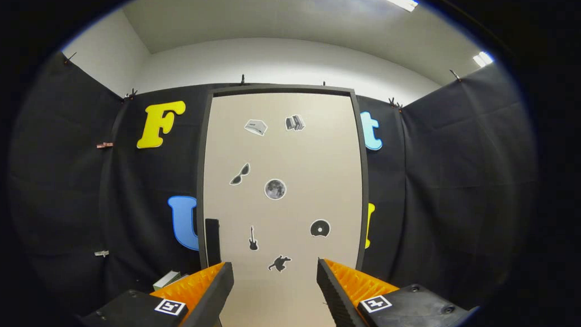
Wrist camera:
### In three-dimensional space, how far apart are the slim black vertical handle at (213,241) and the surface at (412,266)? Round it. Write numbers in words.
One hundred twenty centimetres

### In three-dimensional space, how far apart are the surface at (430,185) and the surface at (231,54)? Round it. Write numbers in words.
One hundred sixty-nine centimetres

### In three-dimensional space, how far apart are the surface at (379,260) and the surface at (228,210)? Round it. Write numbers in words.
One hundred twenty-seven centimetres

